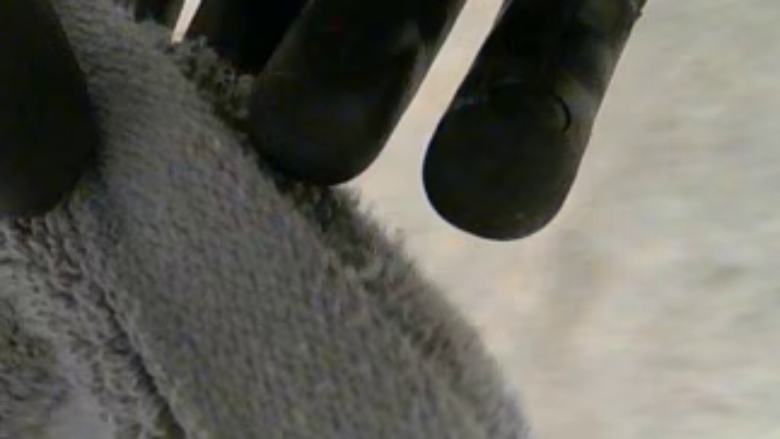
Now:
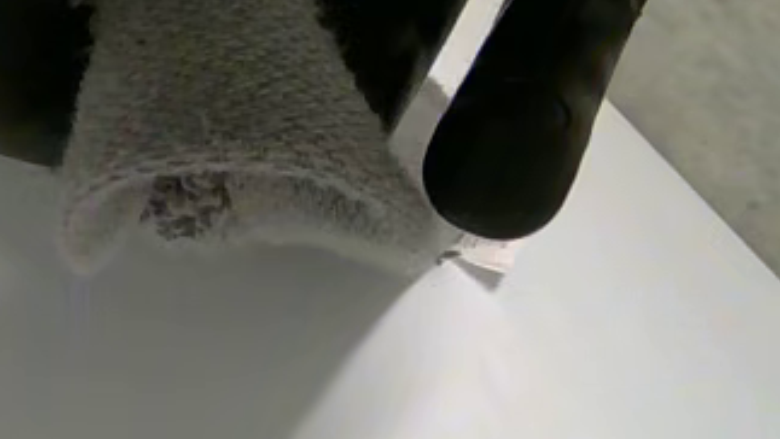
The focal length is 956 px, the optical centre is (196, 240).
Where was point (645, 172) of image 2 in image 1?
out of view
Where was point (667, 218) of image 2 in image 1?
out of view
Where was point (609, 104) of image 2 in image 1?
out of view
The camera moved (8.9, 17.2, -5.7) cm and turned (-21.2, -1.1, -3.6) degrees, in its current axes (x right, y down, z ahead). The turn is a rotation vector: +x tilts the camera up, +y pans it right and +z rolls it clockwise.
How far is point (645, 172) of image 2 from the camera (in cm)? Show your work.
Match in image 1: out of view, so can't triangulate
Depth ≈ 53.8 cm
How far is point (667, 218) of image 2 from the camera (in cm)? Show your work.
Match in image 1: out of view, so can't triangulate
Depth ≈ 50.5 cm
